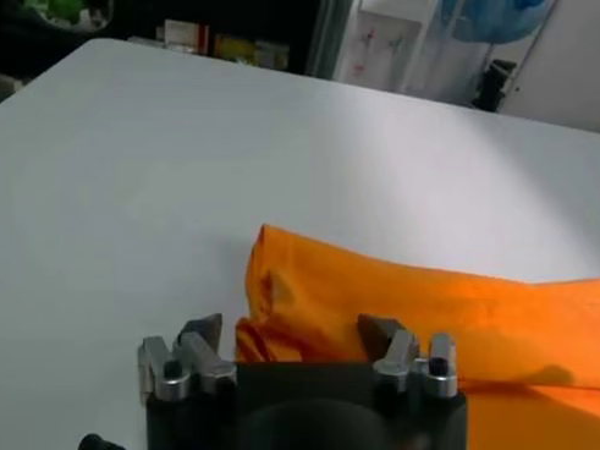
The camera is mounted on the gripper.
The additional distance from the camera to point (367, 32), beyond point (49, 209), is 117.0 centimetres.
From the viewpoint of this photo, point (539, 26) is 148.2 centimetres away.
Along the camera's viewing axis, point (242, 341) is 24.5 centimetres out.
